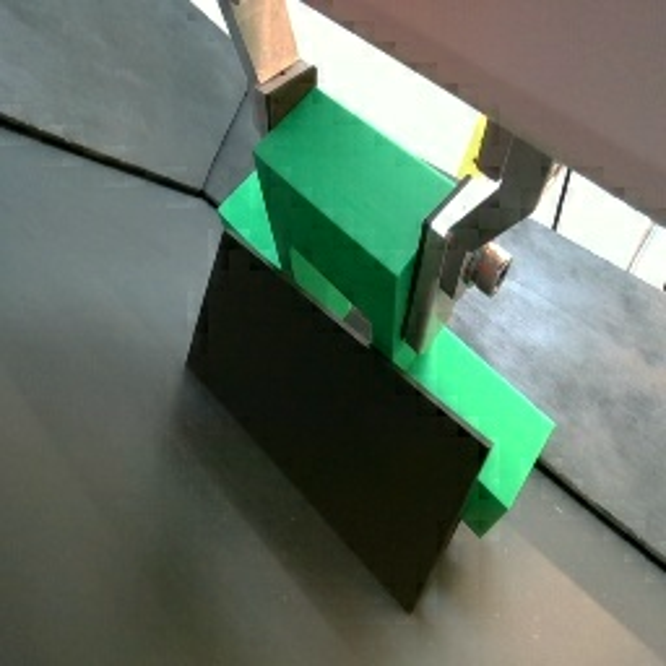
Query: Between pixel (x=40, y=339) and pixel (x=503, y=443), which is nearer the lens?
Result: pixel (x=40, y=339)
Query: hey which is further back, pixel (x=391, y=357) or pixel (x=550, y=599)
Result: pixel (x=550, y=599)
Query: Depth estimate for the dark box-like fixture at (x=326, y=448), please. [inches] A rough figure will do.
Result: 6 inches
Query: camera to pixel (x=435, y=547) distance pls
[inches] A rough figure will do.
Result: 5 inches
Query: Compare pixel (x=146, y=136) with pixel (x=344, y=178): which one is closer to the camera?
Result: pixel (x=344, y=178)
